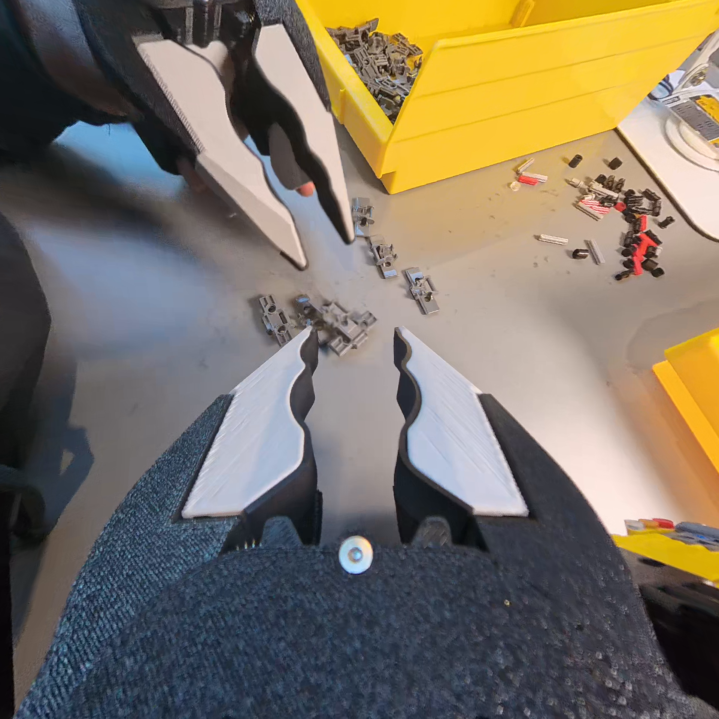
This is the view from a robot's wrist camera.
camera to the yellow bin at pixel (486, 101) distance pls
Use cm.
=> roughly 19.8 cm
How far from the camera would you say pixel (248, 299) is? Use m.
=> roughly 0.205 m
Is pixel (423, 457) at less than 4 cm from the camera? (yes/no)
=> no
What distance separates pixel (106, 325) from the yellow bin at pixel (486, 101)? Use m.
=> roughly 0.283 m
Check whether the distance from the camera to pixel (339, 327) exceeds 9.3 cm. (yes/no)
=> yes
